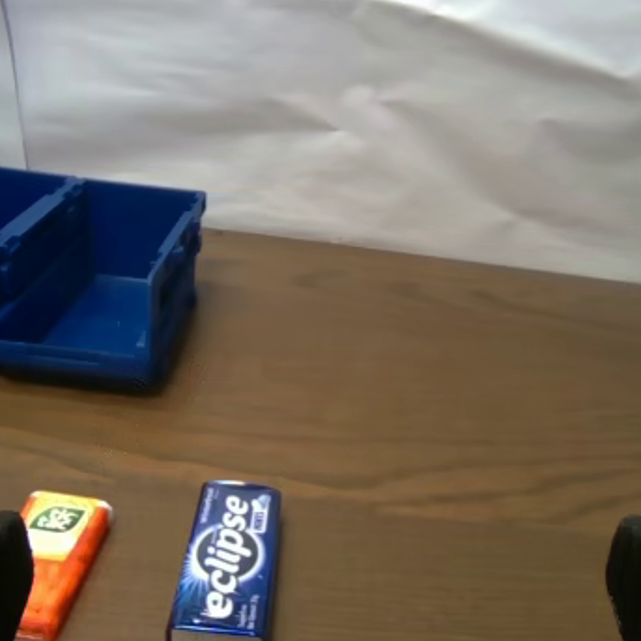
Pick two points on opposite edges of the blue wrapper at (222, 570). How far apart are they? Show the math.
Physical size ≈ 3.7 cm
Endpoints: (183, 566), (274, 576)
Apparent size = √((274 - 183)² + (576 - 566)²) = 92 px
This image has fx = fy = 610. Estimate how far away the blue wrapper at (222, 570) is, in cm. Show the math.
Distance from the camera = focal length × physical size / apparent size = 610 × 3.7 / 92 = 24.5 cm
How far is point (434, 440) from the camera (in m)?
0.38
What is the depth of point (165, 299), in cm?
37.6
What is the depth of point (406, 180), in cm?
57.3
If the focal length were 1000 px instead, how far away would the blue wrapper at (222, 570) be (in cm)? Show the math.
Distance from the camera = focal length × physical size / apparent size = 1000 × 3.7 / 92 = 40.2 cm
